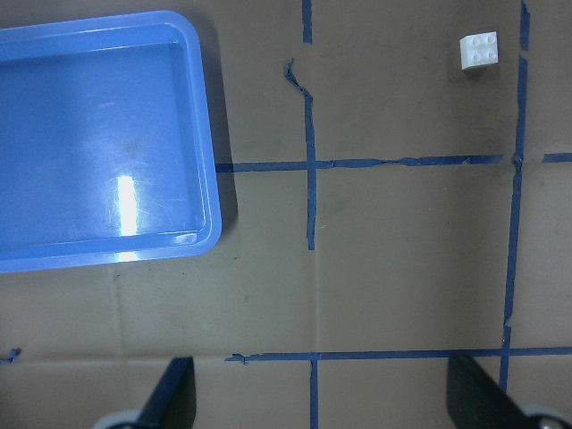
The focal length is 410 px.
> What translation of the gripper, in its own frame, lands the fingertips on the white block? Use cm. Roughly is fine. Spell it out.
Nineteen centimetres to the right, twenty centimetres up, twenty-nine centimetres forward
